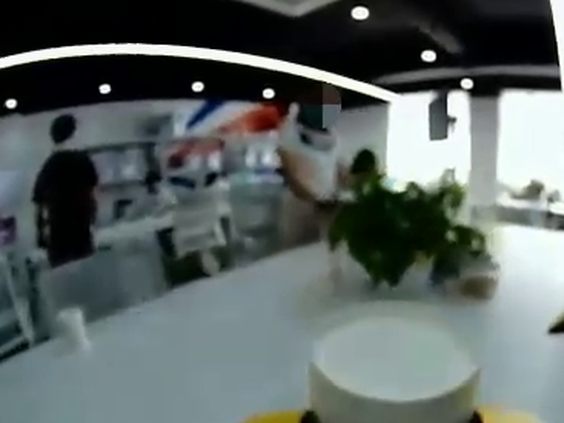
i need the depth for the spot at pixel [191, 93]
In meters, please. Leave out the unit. 5.140
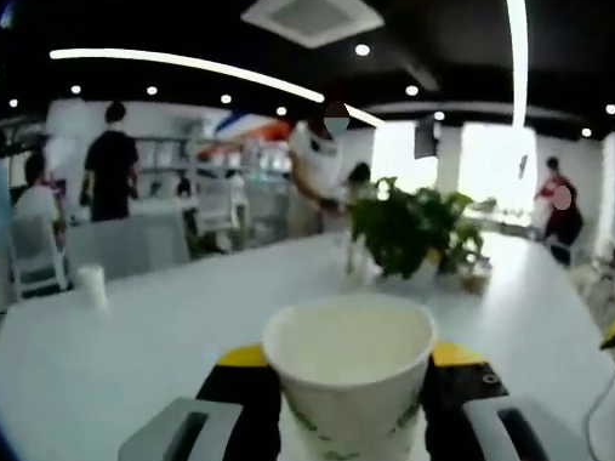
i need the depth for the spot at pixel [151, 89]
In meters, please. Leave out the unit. 3.495
